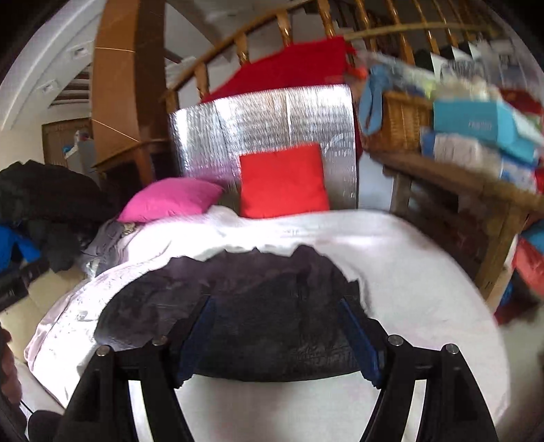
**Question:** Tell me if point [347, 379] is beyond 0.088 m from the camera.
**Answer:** Yes.

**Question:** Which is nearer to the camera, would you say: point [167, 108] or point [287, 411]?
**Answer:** point [287, 411]

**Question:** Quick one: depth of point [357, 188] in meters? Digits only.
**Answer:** 1.087

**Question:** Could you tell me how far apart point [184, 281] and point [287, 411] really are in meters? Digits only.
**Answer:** 0.326

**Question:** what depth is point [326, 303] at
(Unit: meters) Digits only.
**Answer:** 0.312

